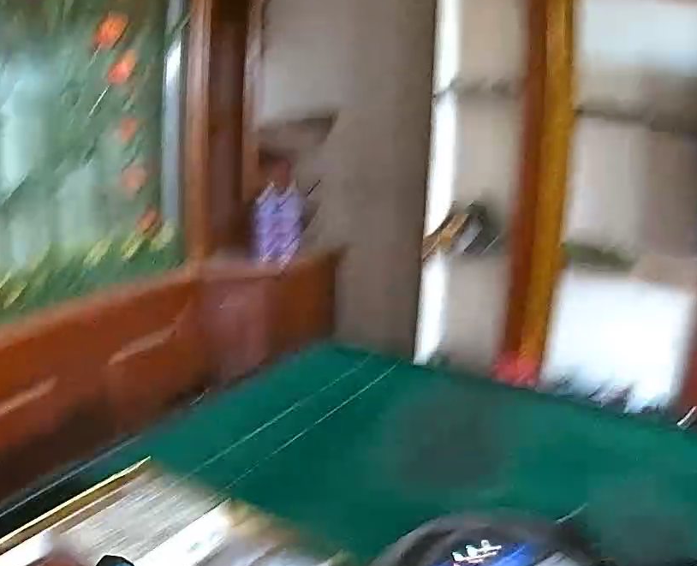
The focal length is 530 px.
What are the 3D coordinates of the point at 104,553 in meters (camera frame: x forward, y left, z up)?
(0.287, 0.165, -0.169)

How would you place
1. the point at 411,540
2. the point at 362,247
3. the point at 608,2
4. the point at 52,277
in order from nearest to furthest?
the point at 411,540
the point at 52,277
the point at 608,2
the point at 362,247

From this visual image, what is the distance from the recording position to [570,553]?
361 mm

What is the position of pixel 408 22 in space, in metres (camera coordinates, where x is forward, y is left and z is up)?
(1.694, -0.200, 0.933)

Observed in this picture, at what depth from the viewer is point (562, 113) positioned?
1446 mm

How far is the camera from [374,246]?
1.898m

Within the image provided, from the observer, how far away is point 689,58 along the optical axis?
127.7cm

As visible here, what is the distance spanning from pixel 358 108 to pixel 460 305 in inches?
31.15

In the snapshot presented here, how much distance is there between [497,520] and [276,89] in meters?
1.874

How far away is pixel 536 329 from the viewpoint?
5.183 feet

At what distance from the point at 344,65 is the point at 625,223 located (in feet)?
3.612

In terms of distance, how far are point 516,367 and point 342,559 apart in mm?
1345

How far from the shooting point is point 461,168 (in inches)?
64.90

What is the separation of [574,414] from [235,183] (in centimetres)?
137.6

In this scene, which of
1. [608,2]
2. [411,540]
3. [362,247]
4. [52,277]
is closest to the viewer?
[411,540]

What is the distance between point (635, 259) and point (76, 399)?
1623 millimetres

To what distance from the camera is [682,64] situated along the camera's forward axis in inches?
50.90

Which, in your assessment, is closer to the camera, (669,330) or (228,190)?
(669,330)

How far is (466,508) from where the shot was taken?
42.8 cm

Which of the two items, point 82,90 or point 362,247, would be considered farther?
point 362,247

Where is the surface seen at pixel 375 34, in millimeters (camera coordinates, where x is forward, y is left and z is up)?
(1756, -89, 908)

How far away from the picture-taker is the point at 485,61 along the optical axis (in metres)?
1.543

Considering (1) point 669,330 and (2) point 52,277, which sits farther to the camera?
(1) point 669,330
